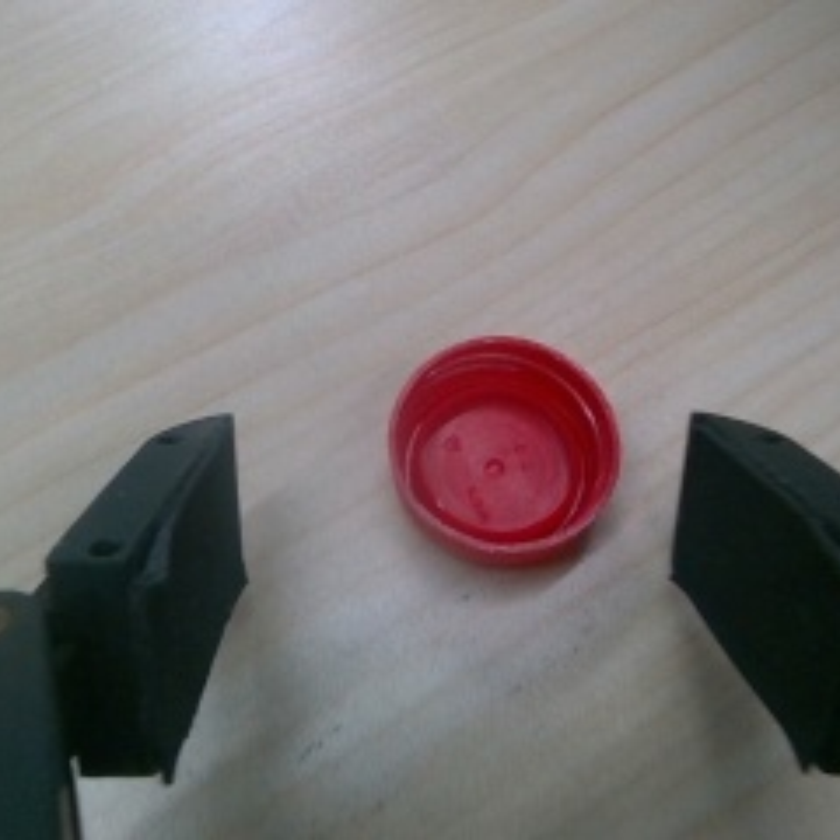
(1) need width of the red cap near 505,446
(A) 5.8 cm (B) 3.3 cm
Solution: B
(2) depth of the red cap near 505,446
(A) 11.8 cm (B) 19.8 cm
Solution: A
